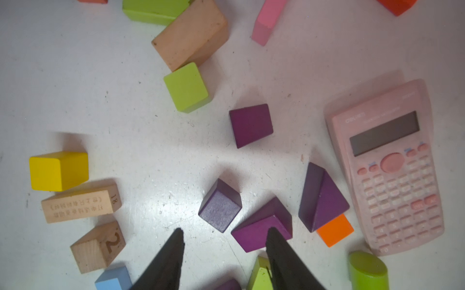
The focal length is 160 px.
How far forward, along the gripper's axis, is the purple wooden bar at (323, 202) from the tips of the jaws?
(a) 2.1 cm
(b) 3.2 cm
(c) 4.8 cm
(d) 7.1 cm
Answer:
c
the move, not forward, that aims the claw at the purple brick at (251, 119)?
(a) left by 2.2 cm / down by 4.3 cm
(b) left by 2.2 cm / up by 4.3 cm
(c) right by 2.2 cm / down by 4.3 cm
(d) right by 2.2 cm / up by 4.3 cm
Answer:
d
For this frame, decide whether the end effector is aligned with the purple wooden bar at (323, 202) to within 4 cm.
(a) No
(b) Yes
Answer:
a
From the wrist camera, does the pink calculator show up left or right of the gripper?
(a) right
(b) left
Answer:
a
What's the approach-axis offset to the dark purple wooden cube at (221, 203) from the fingertips?
(a) 7.2 cm
(b) 3.3 cm
(c) 4.9 cm
Answer:
c
